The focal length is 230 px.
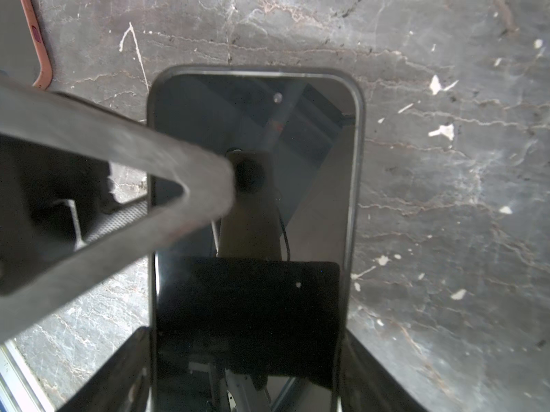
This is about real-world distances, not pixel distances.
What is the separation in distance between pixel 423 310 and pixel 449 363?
0.026 m

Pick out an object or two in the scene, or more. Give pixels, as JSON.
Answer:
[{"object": "black-cased phone", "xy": [253, 214]}]

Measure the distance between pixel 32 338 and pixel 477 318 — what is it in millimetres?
364

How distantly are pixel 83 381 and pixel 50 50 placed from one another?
30.9 cm

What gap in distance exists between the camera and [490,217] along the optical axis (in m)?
0.131

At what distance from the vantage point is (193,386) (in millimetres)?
82

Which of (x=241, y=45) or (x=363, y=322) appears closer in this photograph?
(x=363, y=322)

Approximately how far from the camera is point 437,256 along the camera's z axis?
0.135 metres

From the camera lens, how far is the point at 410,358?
13.5cm

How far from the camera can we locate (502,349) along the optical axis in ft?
0.420

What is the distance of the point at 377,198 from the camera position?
142mm

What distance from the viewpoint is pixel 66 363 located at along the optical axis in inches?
7.61

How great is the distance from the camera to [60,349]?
196mm

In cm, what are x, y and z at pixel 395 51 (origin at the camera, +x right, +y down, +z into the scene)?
(6.8, -8.3, 14.3)

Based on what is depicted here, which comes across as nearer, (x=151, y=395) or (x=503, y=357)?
(x=151, y=395)

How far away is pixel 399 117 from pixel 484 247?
7.5cm

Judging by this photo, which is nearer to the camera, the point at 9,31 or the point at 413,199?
the point at 413,199

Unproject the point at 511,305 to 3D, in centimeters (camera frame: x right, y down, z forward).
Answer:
(11.2, 4.5, 12.8)
